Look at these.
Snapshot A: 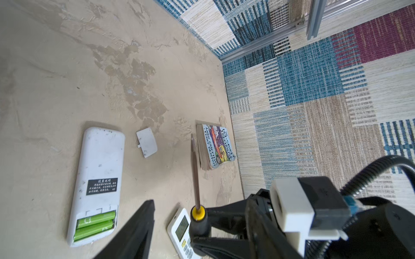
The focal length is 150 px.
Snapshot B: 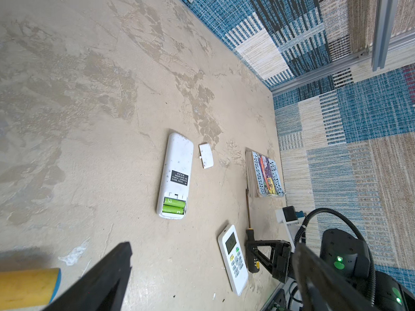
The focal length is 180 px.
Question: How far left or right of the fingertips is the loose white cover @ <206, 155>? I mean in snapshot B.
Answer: Left by 0.8 cm.

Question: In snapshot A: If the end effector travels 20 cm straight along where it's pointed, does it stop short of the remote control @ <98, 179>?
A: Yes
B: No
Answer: B

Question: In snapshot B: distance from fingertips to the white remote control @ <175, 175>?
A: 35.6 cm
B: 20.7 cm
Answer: B

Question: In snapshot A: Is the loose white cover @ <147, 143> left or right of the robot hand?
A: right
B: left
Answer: B

